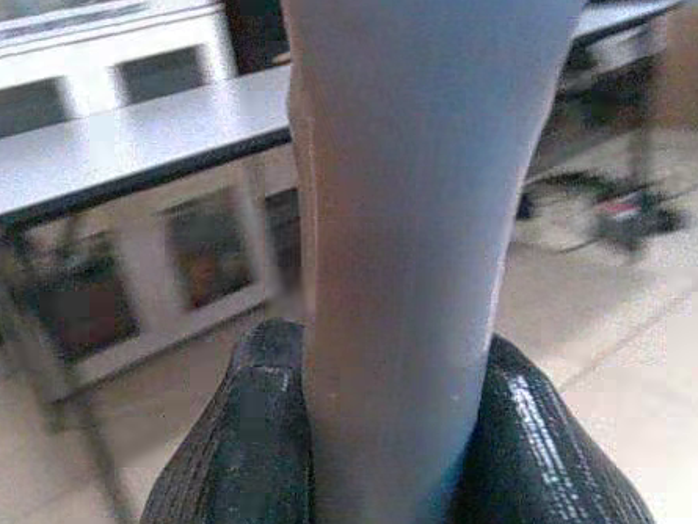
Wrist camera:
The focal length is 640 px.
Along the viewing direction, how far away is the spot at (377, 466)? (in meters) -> Judging by eye, the spot at (377, 466) is 0.069 m from the camera.
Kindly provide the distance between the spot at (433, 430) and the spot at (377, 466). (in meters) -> The straight-line distance between the spot at (433, 430) and the spot at (377, 466) is 0.008 m.
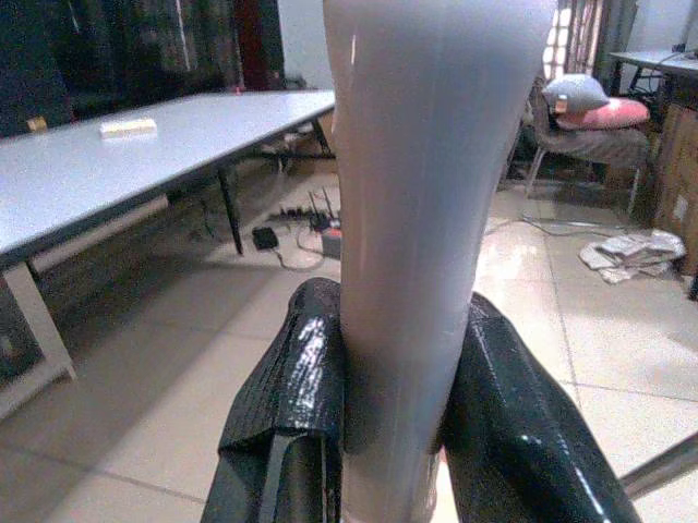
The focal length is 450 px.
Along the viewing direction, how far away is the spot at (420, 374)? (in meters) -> Judging by eye, the spot at (420, 374) is 0.068 m from the camera.
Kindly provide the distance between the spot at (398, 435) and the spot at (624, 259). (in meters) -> The straight-line distance between the spot at (398, 435) and the spot at (624, 259) is 1.646 m.
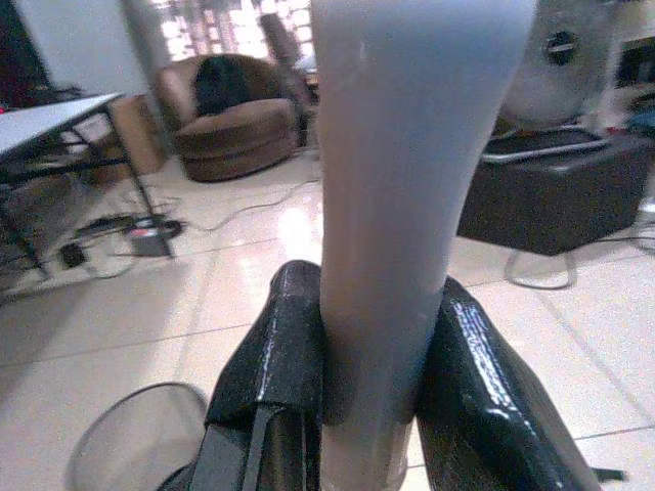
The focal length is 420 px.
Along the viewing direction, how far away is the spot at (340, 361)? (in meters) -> Judging by eye, the spot at (340, 361) is 0.070 m from the camera.
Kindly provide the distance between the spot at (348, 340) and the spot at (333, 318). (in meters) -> The straight-line distance between the spot at (348, 340) and the spot at (333, 318) is 0.004 m.
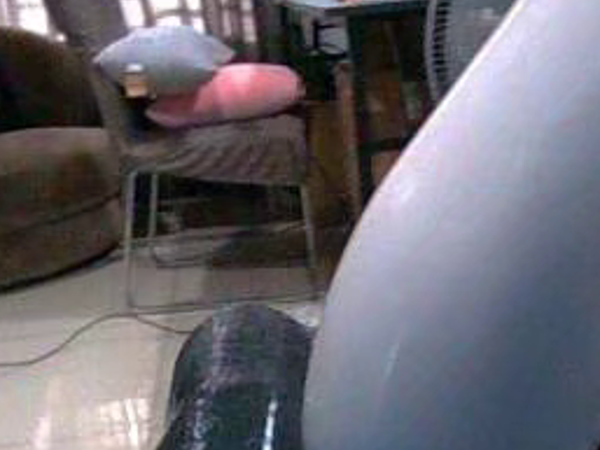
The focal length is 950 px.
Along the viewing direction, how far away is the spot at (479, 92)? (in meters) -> Judging by eye, the spot at (479, 92) is 0.066 m from the camera.
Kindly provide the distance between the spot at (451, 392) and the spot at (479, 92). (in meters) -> The straight-line distance between the spot at (451, 392) and the spot at (479, 92) is 0.021 m.
